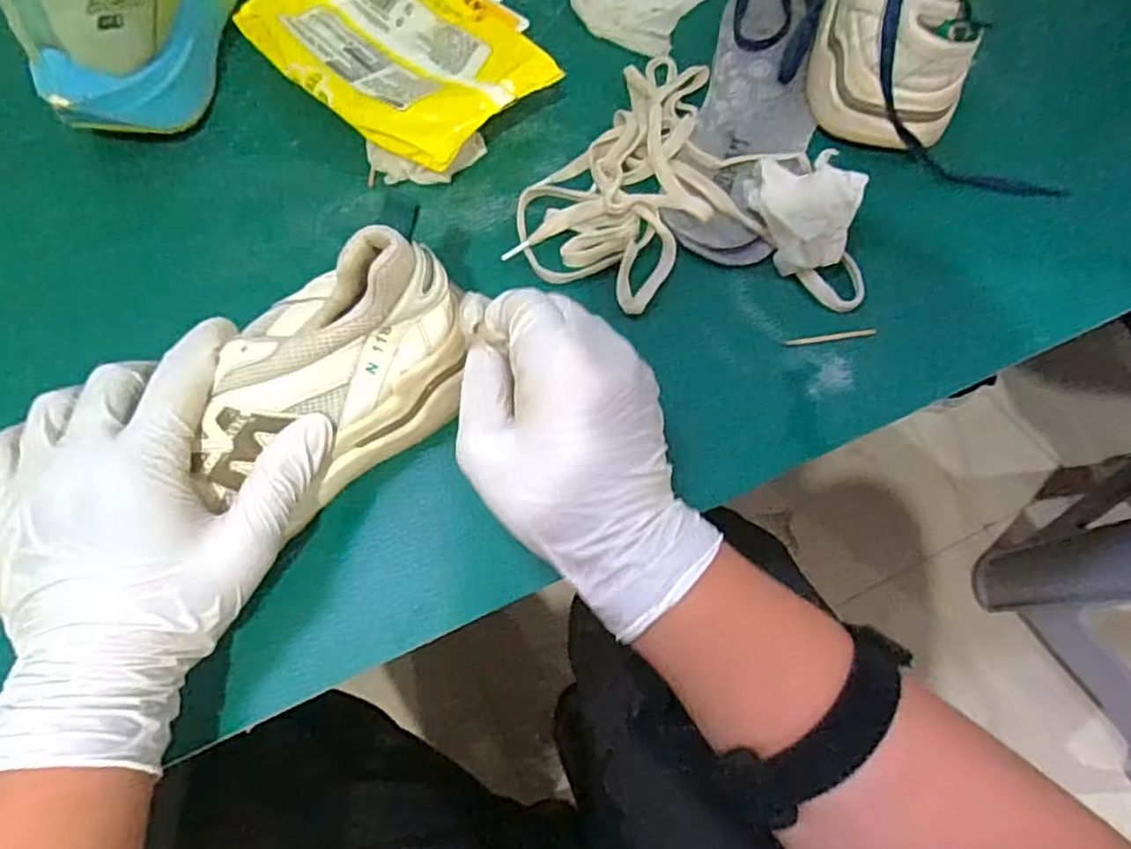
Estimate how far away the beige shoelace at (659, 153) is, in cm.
39.4
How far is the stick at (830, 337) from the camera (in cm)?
37.3
